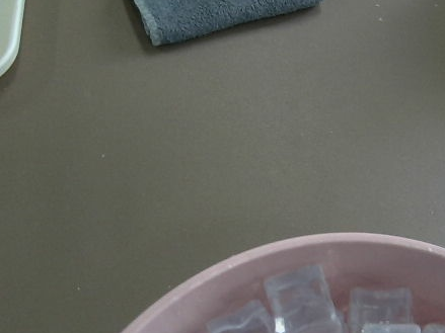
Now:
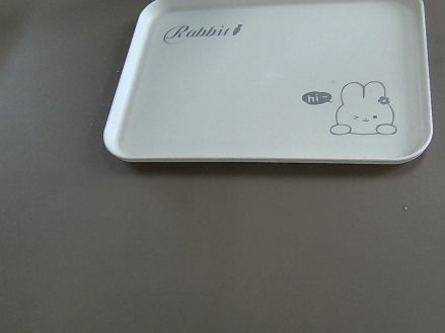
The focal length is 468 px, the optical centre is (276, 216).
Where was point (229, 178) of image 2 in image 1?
out of view
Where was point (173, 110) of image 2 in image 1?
out of view
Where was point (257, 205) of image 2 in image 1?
out of view
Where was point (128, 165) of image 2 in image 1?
out of view
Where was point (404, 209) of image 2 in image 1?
out of view
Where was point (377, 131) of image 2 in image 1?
out of view
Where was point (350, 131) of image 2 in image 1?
out of view
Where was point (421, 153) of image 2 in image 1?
out of view
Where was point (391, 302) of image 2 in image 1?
out of view
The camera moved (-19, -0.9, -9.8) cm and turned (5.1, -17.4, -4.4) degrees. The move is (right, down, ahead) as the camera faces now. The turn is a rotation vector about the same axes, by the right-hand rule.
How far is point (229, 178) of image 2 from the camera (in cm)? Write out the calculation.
In image 1: out of view, so can't triangulate
Depth by eye ≈ 42.8 cm
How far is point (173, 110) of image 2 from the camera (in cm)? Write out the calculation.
In image 1: out of view, so can't triangulate
Depth by eye ≈ 47.1 cm
